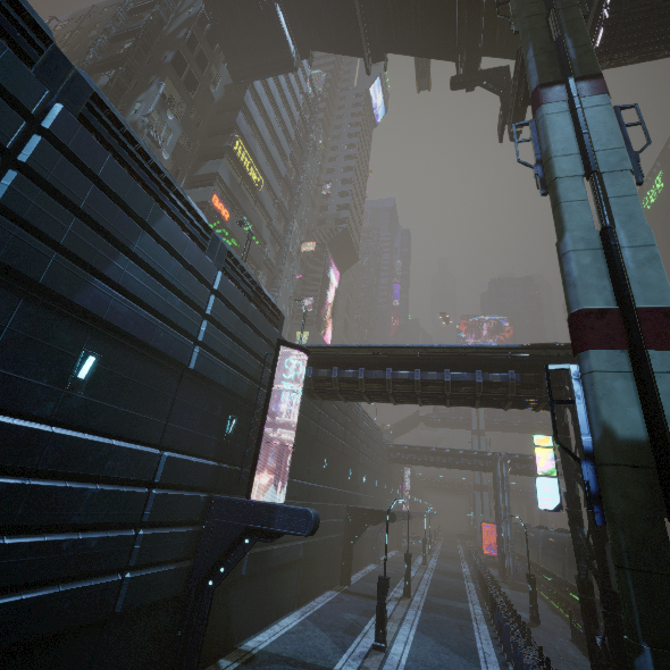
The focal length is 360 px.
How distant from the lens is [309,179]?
55.3 m

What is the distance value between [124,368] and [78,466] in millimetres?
2330

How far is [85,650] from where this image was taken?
814cm

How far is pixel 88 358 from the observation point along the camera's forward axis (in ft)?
26.0

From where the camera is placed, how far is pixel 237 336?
13.5 metres

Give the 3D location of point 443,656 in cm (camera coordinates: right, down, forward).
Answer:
(445, 1319, 1524)

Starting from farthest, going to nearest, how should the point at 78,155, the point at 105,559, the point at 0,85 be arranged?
1. the point at 105,559
2. the point at 78,155
3. the point at 0,85

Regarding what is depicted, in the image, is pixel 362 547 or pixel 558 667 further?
pixel 362 547

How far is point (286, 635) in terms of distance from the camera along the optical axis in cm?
1538

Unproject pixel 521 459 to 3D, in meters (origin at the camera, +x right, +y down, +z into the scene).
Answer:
(20.57, 13.64, 40.24)

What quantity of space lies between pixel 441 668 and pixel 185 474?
1245 cm

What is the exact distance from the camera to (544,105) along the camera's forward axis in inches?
475

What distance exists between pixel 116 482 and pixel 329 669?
10.3 m

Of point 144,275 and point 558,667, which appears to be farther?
point 558,667

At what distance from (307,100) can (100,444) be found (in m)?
54.6

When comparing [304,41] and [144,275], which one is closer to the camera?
[144,275]

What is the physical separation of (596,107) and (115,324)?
1554 centimetres

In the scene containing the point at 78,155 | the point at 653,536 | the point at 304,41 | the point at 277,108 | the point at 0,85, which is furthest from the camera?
the point at 277,108

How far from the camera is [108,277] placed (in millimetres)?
8369

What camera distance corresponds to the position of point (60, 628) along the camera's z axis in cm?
741

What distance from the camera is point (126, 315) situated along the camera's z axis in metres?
8.83

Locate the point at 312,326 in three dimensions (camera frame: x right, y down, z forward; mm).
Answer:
(-3163, -1283, 52068)

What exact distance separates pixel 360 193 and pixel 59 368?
68.3 m
